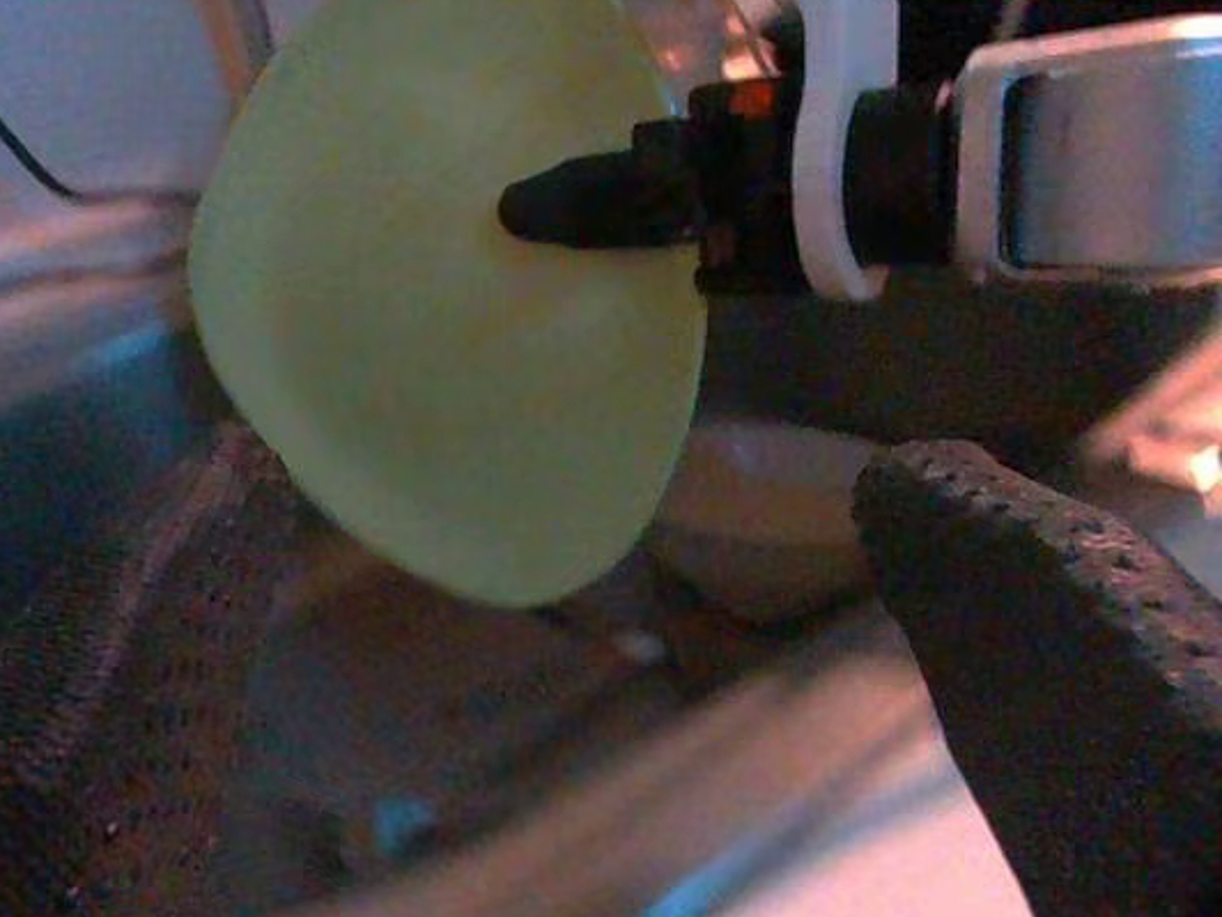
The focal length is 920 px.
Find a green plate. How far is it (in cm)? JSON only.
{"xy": [474, 391], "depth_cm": 30.6}
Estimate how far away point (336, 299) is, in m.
0.335
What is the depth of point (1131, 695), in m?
0.062
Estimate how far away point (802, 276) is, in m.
0.233
